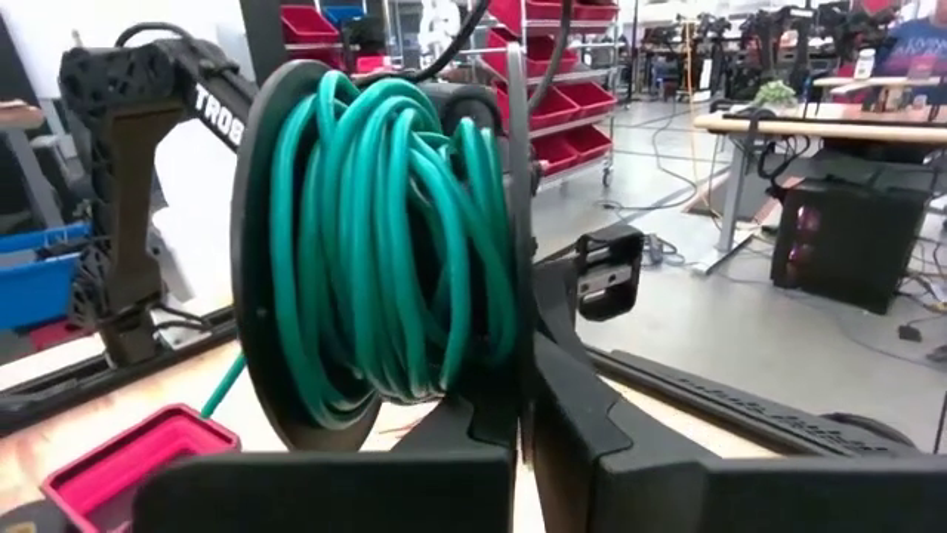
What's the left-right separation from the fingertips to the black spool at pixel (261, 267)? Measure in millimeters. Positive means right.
-49
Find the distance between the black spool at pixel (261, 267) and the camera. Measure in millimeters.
87
